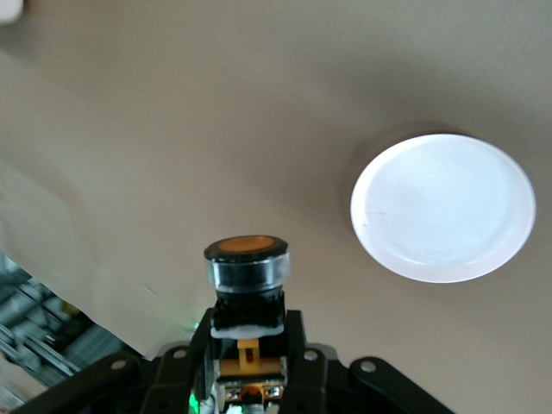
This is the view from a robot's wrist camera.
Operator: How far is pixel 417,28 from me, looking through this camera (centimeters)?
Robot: Maybe 31.7 cm.
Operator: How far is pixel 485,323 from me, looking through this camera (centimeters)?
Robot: Maybe 42.8 cm.
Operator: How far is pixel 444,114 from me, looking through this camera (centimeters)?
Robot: Maybe 34.0 cm.
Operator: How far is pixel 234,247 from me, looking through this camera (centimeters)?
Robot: Maybe 14.4 cm.
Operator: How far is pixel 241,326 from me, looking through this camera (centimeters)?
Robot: Maybe 12.7 cm.
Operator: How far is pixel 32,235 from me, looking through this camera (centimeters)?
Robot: Maybe 77.4 cm.
